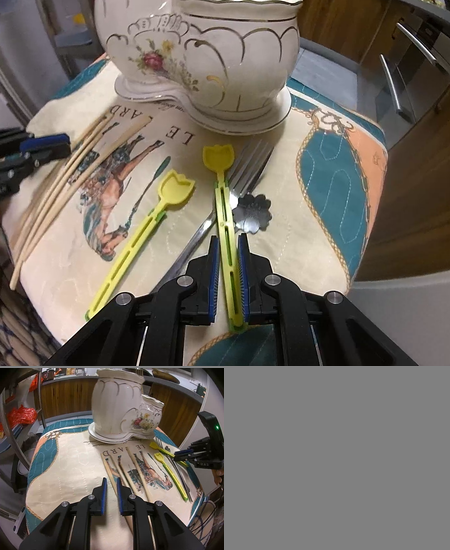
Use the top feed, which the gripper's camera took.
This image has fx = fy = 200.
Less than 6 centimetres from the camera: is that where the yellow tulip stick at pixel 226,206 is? No
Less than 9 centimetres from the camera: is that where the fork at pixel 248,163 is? No
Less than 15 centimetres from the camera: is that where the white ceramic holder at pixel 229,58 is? Yes
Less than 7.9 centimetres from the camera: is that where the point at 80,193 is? No
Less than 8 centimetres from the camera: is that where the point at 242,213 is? No
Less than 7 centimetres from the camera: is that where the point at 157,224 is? No
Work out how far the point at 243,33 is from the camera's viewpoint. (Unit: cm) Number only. 8.6
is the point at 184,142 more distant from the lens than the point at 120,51 Yes
